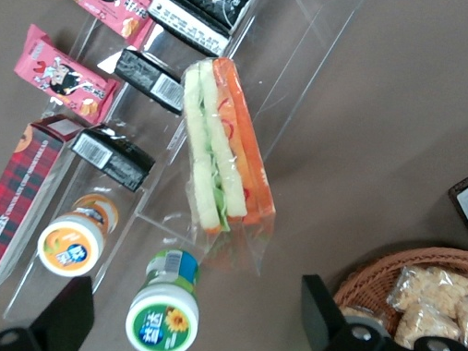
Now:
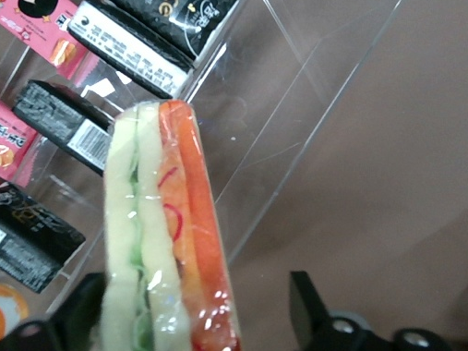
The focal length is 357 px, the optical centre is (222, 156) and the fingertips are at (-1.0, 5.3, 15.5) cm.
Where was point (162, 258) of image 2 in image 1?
[223, 147]
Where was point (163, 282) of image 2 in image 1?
[225, 159]
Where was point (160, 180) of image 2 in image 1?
[218, 106]
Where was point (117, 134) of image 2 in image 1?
[188, 80]
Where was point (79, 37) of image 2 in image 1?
[155, 18]
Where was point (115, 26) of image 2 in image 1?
[179, 8]
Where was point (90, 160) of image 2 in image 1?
[166, 100]
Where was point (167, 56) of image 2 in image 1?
[214, 28]
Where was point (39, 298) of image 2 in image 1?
[132, 197]
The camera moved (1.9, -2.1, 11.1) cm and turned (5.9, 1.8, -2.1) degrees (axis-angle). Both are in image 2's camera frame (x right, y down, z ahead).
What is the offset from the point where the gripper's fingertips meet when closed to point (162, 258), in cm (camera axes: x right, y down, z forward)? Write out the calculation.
Same point in image 1: (223, 147)
Lens distortion: small
With the camera's turn undone = (223, 147) rotated by (-5.9, -1.8, 2.1) degrees = (211, 184)
Disparity in y = 184 - 258 = -74 px
Pixels from centre = 184 - 156 = 28 px
Depth = (focal length * move down - pixels from centre * move ahead) / disparity = (357 * (-2.1) - 28 * 11.1) / (-74) = (-749.7 - 310.8) / (-74) = -1060.5 / (-74) = 14.3 cm
Right of the camera = (x - centre x) * depth / focal length = (162 - 222) * 14.3 / 357 = -2.4 cm
Down from the camera = (y - centre y) * depth / focal length = (258 - 156) * 14.3 / 357 = 4.1 cm
Offset = (right, down, depth) - fingertips = (-2.4, 4.1, 14.3) - (-1.0, 5.3, 15.5) = (-1.4, -1.2, -1.2) cm
If I closed now, would that point be between the fingertips? maybe
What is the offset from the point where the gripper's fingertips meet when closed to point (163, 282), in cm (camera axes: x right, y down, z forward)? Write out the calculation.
Same point in image 1: (225, 159)
Lens distortion: small
With the camera's turn undone = (225, 159) rotated by (-5.9, -1.8, 2.1) degrees = (213, 196)
Disparity in y = 196 - 282 = -86 px
Pixels from centre = 196 - 156 = 40 px
Depth = (focal length * move down - pixels from centre * move ahead) / disparity = (357 * (-2.1) - 40 * 11.1) / (-86) = (-749.7 - 444) / (-86) = -1193.7 / (-86) = 13.9 cm
Right of the camera = (x - centre x) * depth / focal length = (163 - 222) * 13.9 / 357 = -2.3 cm
Down from the camera = (y - centre y) * depth / focal length = (282 - 156) * 13.9 / 357 = 4.9 cm
Offset = (right, down, depth) - fingertips = (-2.3, 4.9, 13.9) - (-1.0, 5.3, 15.5) = (-1.3, -0.4, -1.6) cm
If I closed now, would that point be between the fingertips? yes
